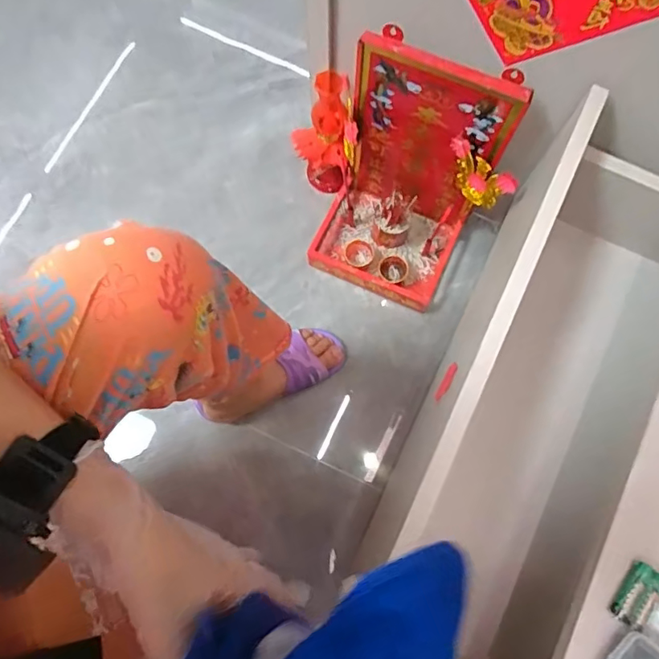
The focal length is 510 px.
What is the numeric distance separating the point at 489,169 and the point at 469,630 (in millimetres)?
561

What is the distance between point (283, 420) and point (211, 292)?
43.5 centimetres

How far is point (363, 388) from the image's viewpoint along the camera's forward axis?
799 millimetres

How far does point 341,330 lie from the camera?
82.0 centimetres

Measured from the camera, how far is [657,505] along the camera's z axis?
0.414 m

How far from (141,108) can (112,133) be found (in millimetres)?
67

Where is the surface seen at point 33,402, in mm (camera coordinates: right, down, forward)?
(-188, 47, 326)

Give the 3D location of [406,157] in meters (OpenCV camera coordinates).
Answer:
(0.118, -0.262, 0.798)

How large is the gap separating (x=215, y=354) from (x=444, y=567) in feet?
0.882

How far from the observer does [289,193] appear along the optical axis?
89.8 cm

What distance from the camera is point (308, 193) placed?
2.943ft

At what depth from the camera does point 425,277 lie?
834 mm

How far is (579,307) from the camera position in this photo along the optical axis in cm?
68.1

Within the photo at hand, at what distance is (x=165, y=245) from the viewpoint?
357mm

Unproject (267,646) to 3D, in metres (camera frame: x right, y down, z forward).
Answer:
(-0.029, 0.150, 0.234)

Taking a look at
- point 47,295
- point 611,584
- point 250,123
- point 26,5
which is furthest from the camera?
point 26,5

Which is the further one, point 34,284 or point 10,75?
point 10,75

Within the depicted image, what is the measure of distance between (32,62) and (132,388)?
0.935 m

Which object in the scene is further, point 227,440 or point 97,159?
point 97,159

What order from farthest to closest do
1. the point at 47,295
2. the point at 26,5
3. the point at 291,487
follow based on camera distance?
the point at 26,5 > the point at 291,487 > the point at 47,295

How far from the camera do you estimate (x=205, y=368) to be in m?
0.424

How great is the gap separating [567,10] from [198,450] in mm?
704

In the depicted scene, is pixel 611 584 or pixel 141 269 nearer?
pixel 141 269
